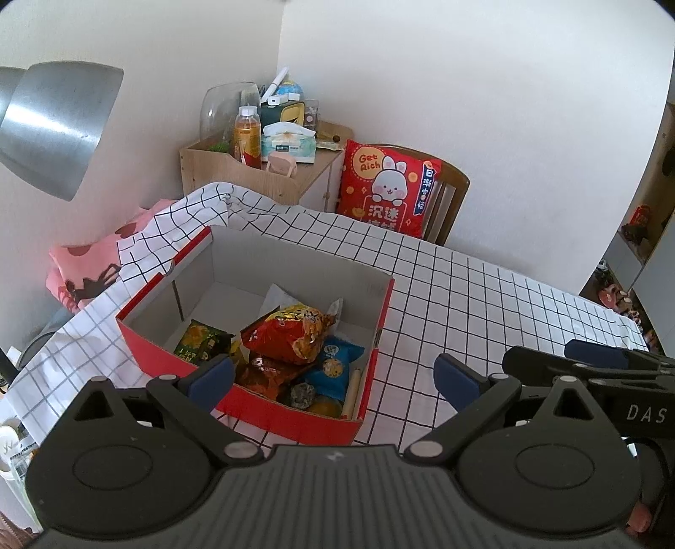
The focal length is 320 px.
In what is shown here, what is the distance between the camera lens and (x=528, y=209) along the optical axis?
43.85 inches

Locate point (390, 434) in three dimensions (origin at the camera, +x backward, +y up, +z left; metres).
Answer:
(-0.349, -0.186, -0.068)

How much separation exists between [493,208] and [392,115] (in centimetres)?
55.3

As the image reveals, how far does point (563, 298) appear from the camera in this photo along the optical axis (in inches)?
23.55

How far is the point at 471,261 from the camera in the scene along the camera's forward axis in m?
0.649

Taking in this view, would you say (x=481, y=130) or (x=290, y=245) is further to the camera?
(x=481, y=130)

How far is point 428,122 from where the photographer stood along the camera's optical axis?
104.1 cm

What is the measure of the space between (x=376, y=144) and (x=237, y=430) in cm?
106.1

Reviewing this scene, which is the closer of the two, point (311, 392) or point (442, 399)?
point (311, 392)

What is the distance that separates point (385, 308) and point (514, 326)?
1.035ft

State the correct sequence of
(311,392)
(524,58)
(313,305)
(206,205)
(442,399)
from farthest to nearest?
(524,58) → (206,205) → (313,305) → (442,399) → (311,392)

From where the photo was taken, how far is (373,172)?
3.494ft

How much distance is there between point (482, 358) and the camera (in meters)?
0.452

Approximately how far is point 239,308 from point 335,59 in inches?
40.22

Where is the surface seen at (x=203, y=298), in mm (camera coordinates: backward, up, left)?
(-466, -27, 205)

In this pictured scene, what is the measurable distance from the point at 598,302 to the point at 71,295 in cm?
292.2

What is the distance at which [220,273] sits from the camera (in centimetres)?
48.4

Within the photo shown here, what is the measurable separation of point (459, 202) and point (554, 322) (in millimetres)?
682

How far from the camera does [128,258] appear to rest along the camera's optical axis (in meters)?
0.472

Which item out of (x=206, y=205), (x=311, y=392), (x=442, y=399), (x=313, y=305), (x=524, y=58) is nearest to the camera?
(x=311, y=392)

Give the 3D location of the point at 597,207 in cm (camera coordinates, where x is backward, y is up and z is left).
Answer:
(-98.4, 32.3, -113.7)

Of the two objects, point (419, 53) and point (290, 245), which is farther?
point (419, 53)

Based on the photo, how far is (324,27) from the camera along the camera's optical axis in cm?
89.4
